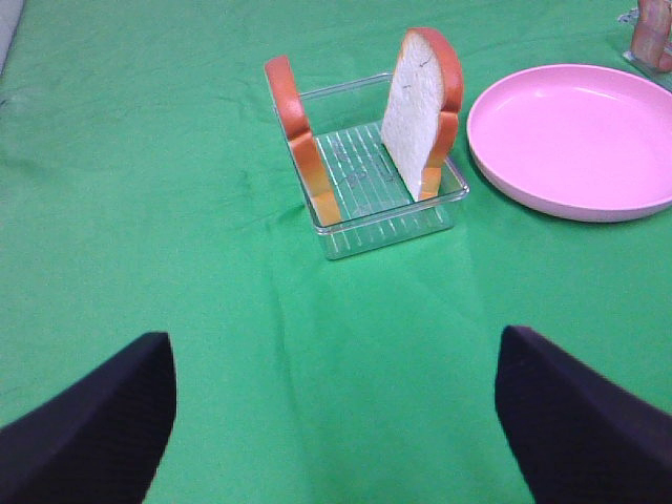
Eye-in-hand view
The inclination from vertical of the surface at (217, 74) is 90 degrees.
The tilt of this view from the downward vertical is 39 degrees.
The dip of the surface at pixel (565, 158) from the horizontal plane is 1 degree.
